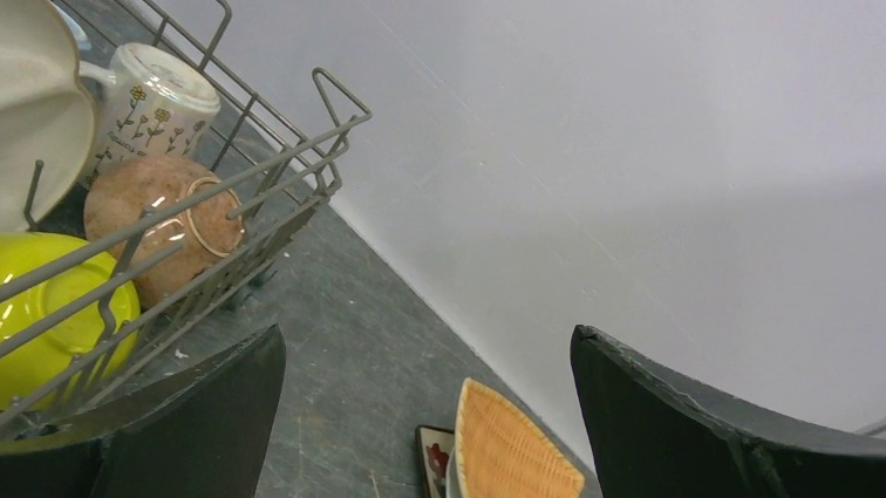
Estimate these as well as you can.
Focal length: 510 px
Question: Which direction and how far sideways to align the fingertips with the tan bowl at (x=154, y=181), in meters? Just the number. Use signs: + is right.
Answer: -0.201

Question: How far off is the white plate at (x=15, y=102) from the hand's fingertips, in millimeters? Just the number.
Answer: 313

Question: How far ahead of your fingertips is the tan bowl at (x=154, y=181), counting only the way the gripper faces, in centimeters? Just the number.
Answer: 20.6

